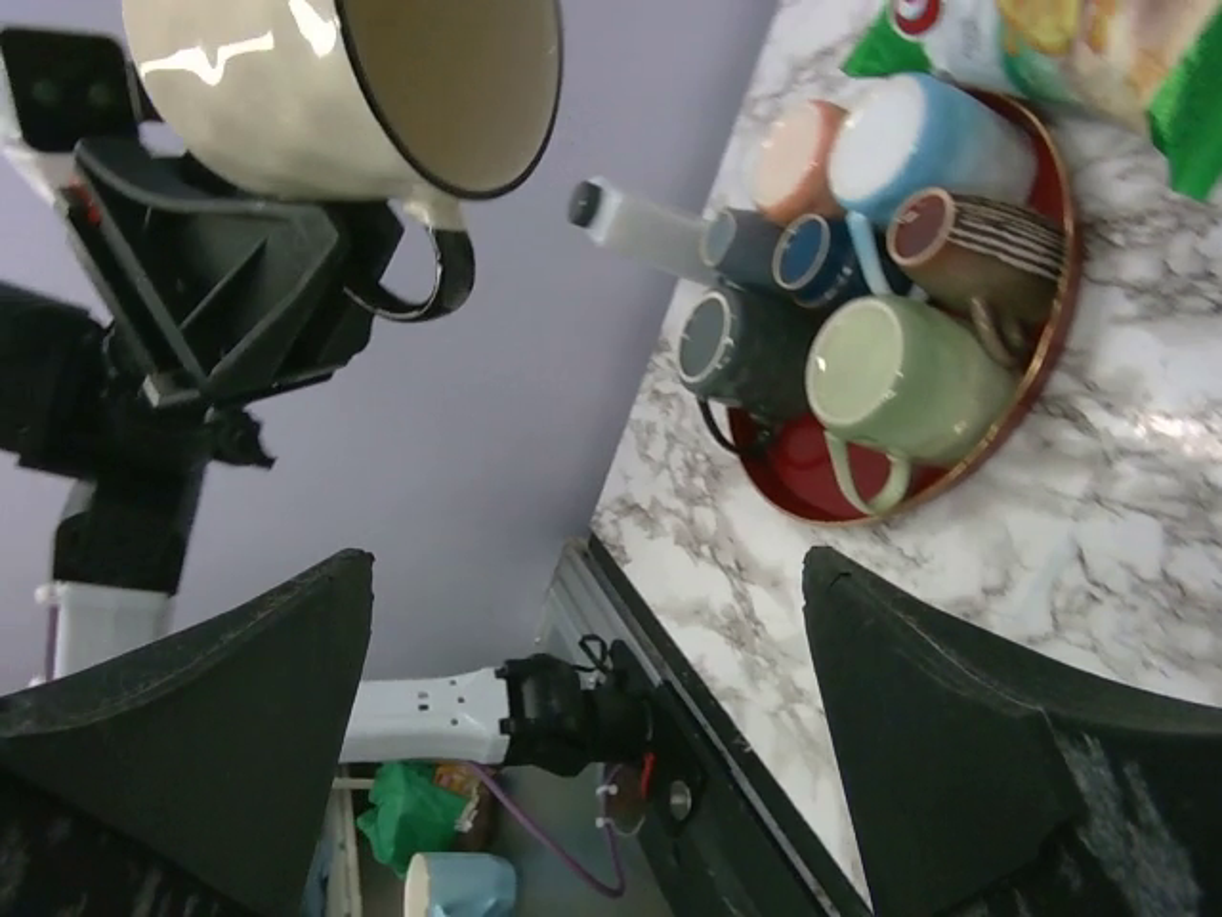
(1) If the small white bottle at (655, 234) were pushed toward the left edge of the photo, would it get horizontally farther from the handle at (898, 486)?
Solution: Yes.
(2) Suppose the green mug is centered in the frame; which way should the camera turn to center the small white bottle at (655, 234) instead, right or left?
Solution: Left.
(3) A rope from the camera is just long enough to reach the green mug. Would it reach the small white bottle at (655, 234) too?
Solution: No.
